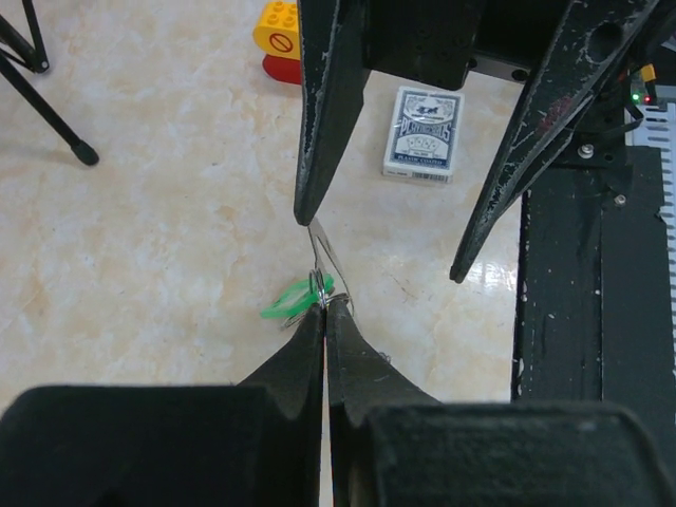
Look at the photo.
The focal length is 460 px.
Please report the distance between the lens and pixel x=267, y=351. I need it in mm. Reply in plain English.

It's roughly 399 mm from the lens.

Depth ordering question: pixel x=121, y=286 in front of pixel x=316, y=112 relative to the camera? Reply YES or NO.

NO

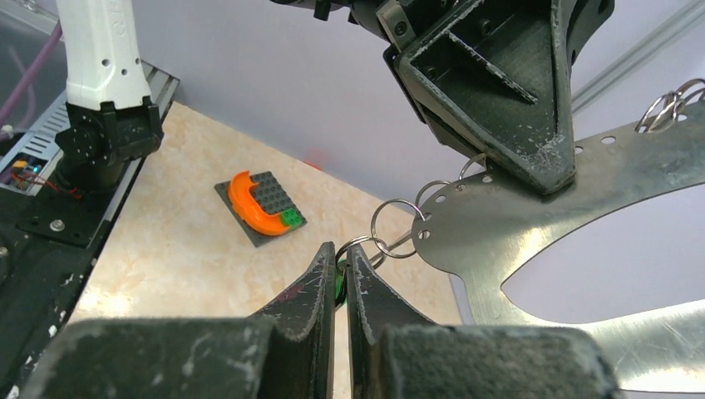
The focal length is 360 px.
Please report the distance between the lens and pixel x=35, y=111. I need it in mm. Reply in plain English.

It's roughly 483 mm from the lens.

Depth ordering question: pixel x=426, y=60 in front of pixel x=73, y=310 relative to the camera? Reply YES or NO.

YES

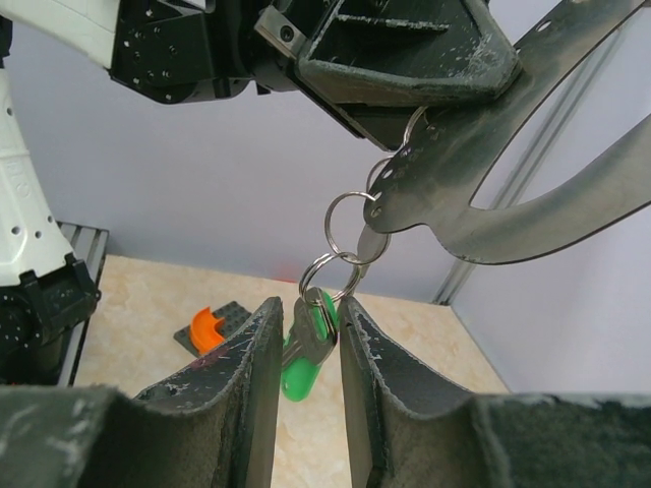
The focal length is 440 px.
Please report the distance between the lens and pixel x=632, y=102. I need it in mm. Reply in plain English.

It's roughly 725 mm from the lens.

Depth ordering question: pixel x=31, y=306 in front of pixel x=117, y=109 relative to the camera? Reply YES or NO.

YES

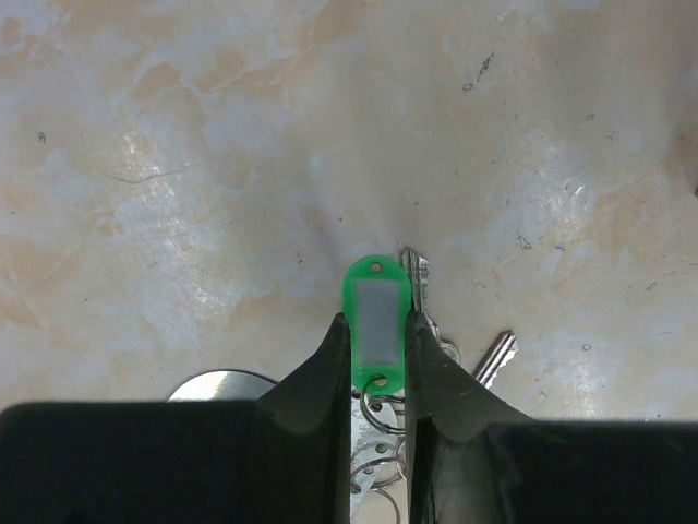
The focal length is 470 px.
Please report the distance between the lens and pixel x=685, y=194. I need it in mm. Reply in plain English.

It's roughly 134 mm from the lens.

